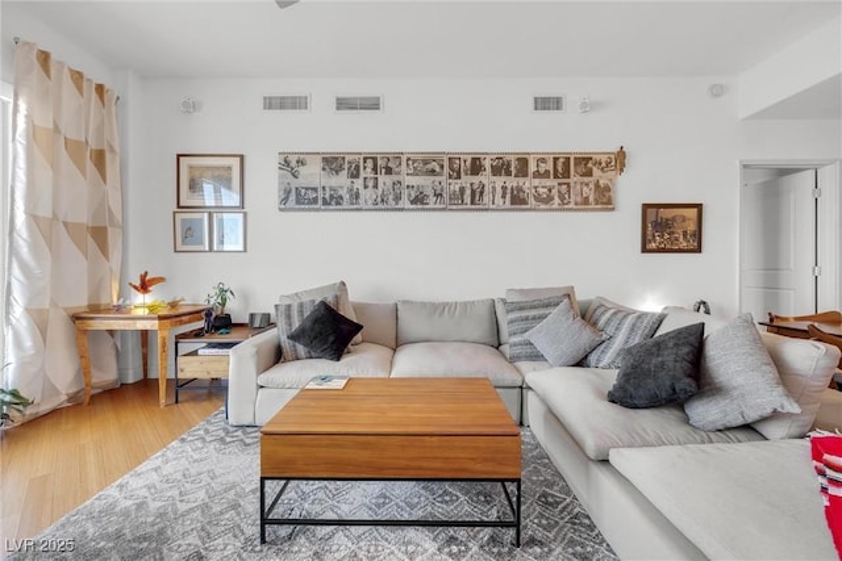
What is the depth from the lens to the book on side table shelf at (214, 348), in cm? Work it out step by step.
Opposite edges: (196, 349), (232, 348)
Physical span parallel to the image plane ≈ 27.9 cm
Span in pixels = √((232 − 196)² + (349 − 348)²) = 36 px
Focal length ≈ 390 px
Distance from the camera = focal length × physical span / span in pixels = 390 × 27.9 / 36 = 302.2 cm
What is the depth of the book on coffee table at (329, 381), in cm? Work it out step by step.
Opposite edges: (307, 382), (347, 382)
Physical span parallel to the image plane ≈ 22.2 cm
Span in pixels = 347 − 307 = 40 px
Distance from the camera = focal length × physical span / span in pixels = 390 × 22.2 / 40 = 216.4 cm
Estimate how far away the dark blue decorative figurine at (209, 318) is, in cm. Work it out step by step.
Opposite edges: (209, 307), (208, 334)
Physical span parallel to the image plane ≈ 23.3 cm
Span in pixels = √((209 − 208)² + (334 − 307)²) = 27 px
Distance from the camera = focal length × physical span / span in pixels = 390 × 23.3 / 27 = 336.6 cm
